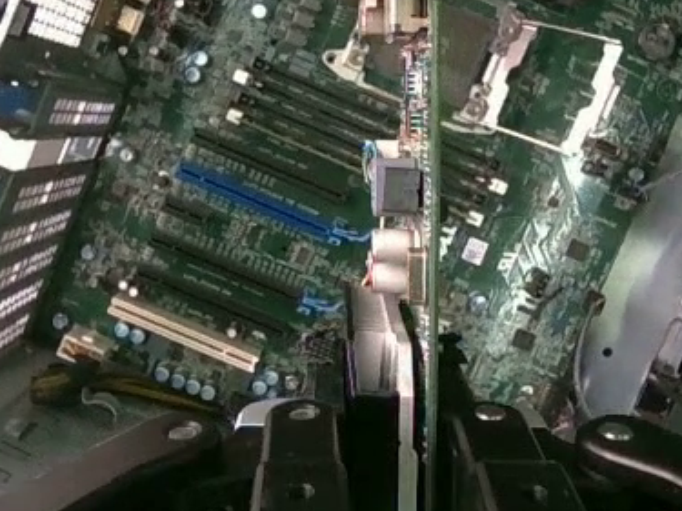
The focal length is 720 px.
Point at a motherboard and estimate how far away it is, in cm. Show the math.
Location: (217, 260)
Edge pixels: (97, 36), (627, 229)
Size in the image = √((627 - 97)² + (229 - 36)²) = 564 px
Actual size ≈ 30.5 cm
Distance = focal length · actual size / size in the image = 720 · 30.5 / 564 = 38.9 cm
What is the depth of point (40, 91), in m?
0.285
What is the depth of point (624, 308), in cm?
41.6
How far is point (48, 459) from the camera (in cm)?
30.2
